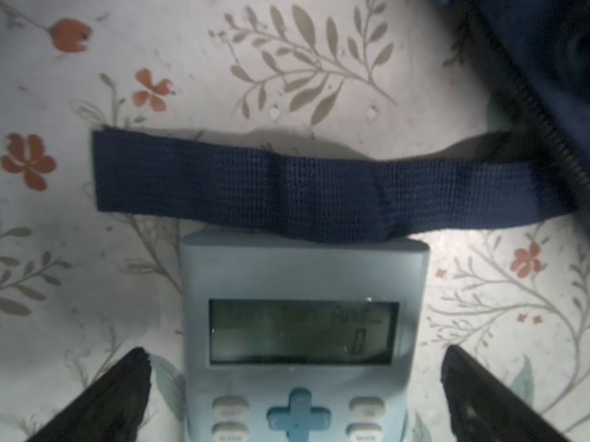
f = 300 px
If this image were split down the middle into two tiles, which tile would hold the zip at (581, 180), right or left?
right
With scissors working down from the picture's top, which of the zip at (581, 180) or the light-blue calculator do they reach first?
the zip
Suppose the light-blue calculator is moved to where the zip at (581, 180) now sits. Which way does it go in the image, right or left?
right
